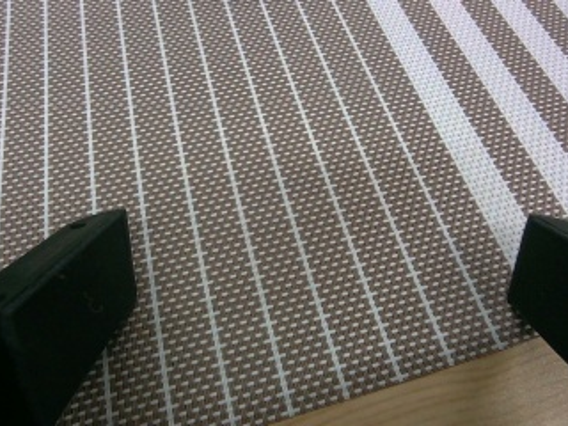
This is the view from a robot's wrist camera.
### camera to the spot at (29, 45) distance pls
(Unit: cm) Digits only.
13.3

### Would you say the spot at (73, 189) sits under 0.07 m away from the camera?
no

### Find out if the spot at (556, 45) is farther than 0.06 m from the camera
yes

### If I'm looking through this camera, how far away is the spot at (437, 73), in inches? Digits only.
5.0

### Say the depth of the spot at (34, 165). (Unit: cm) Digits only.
11.2

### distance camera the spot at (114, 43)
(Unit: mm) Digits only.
133

